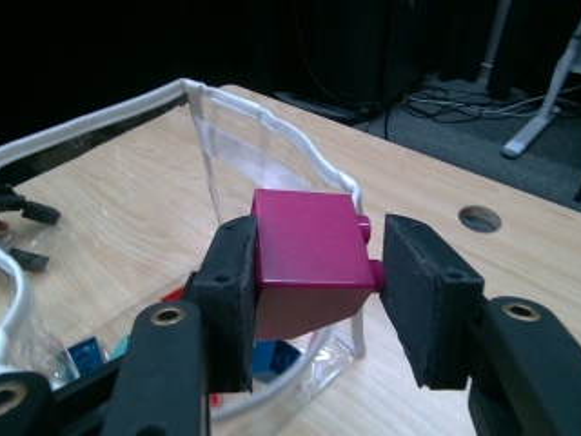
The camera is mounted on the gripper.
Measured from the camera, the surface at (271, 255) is 9.4 centimeters away.
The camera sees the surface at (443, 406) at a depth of 32.4 centimeters.
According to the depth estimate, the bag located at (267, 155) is 32.0 centimeters from the camera.
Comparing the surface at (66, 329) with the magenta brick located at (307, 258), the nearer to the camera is the magenta brick located at (307, 258).
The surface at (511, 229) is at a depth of 46.6 centimeters.
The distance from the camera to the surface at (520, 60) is 192.0 centimeters.
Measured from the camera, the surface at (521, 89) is 203.0 centimeters away.
